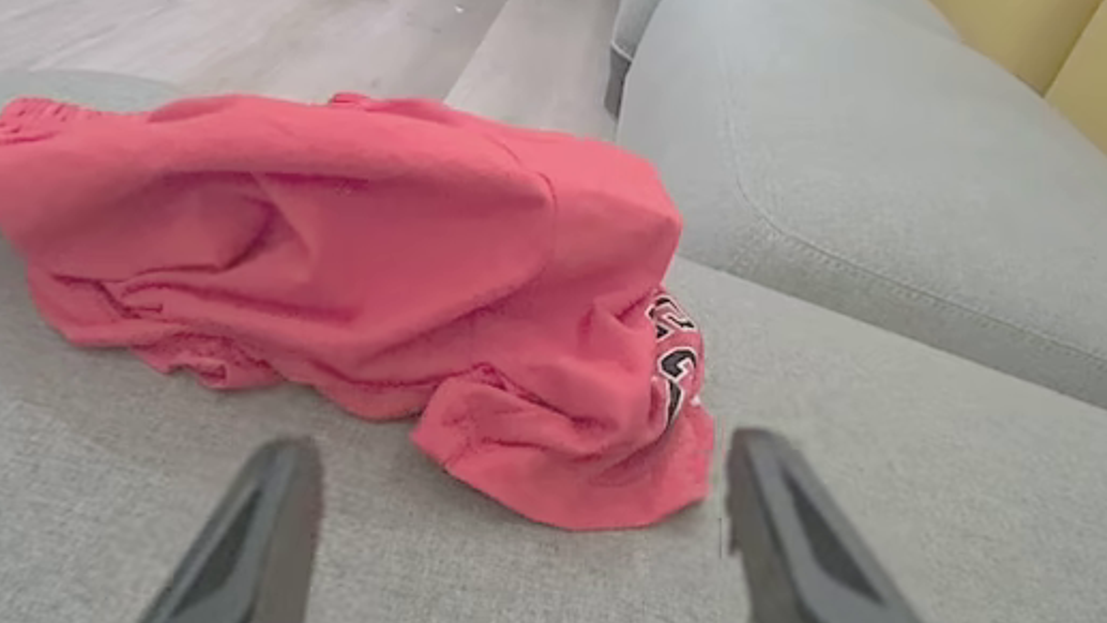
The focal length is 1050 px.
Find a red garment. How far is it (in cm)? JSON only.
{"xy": [388, 251], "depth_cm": 27.5}
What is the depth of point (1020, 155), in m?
0.993
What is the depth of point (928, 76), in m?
1.189
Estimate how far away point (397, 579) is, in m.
0.255
